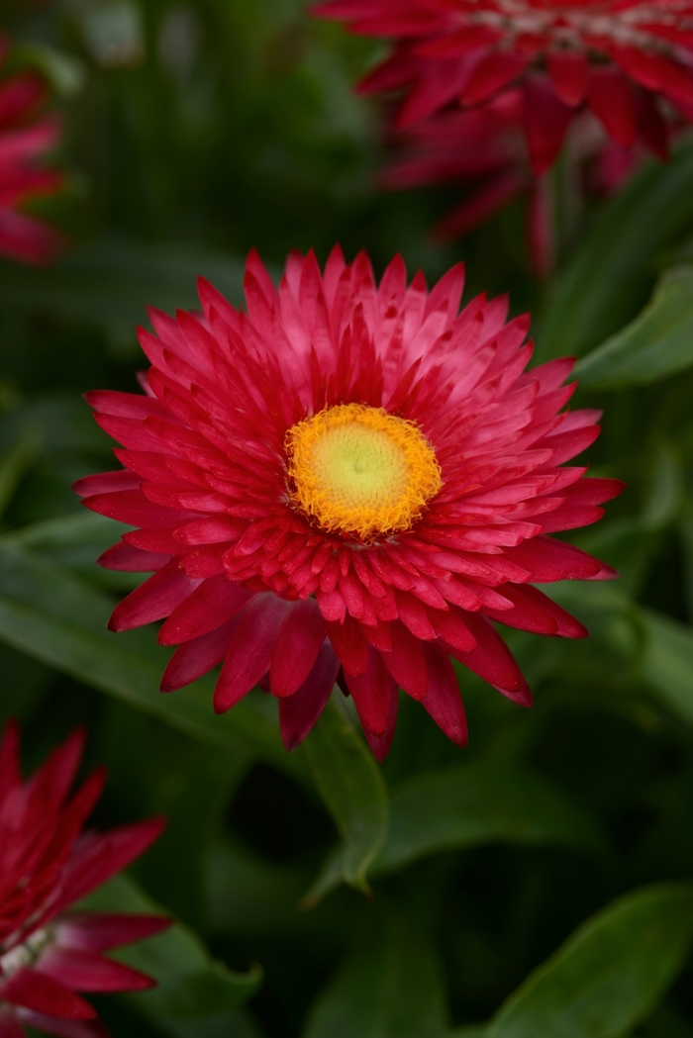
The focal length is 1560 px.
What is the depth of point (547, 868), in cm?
24.3
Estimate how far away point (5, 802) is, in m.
0.180
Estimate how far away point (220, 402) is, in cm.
16.0
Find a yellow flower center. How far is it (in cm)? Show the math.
Location: (361, 470)
Edges: (287, 449), (439, 489)
Size in the image = sqrt((439 - 287)**2 + (489 - 449)**2) = 157 px
Real size ~ 1.7 cm
Distance from the camera = focal length * real size / size in the image = 1560 * 1.7 / 157 = 16.9 cm
